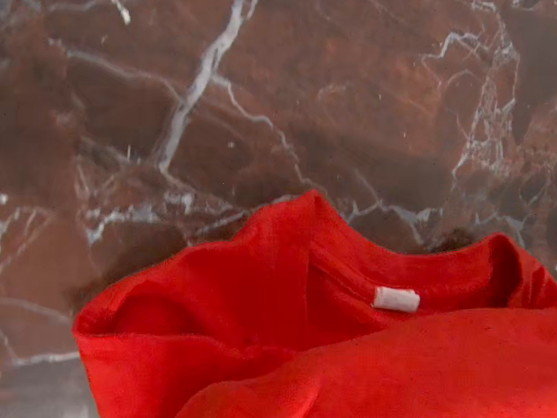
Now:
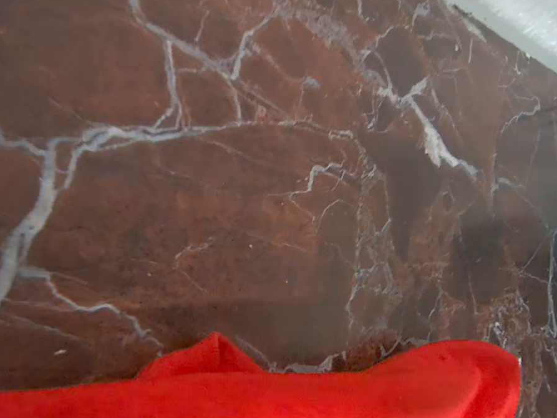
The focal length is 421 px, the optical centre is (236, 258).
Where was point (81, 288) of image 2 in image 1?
[249, 100]
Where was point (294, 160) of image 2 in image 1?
[433, 24]
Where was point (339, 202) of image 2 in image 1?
[467, 73]
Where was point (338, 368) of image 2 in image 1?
[434, 221]
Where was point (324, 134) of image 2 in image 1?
[467, 3]
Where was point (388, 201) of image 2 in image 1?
[517, 82]
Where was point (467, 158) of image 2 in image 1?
out of view
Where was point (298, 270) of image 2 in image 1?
[416, 127]
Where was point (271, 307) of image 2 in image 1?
[387, 153]
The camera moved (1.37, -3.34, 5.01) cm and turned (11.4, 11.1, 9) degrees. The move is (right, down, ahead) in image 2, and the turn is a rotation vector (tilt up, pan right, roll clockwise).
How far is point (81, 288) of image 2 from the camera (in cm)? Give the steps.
In image 1: (249, 100)
Lens distortion: small, but non-square pixels can throw off triangulation
Depth by eye ≈ 13.8 cm
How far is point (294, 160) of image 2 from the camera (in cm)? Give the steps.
In image 1: (433, 24)
Lens distortion: small, but non-square pixels can throw off triangulation
Depth by eye ≈ 19.7 cm
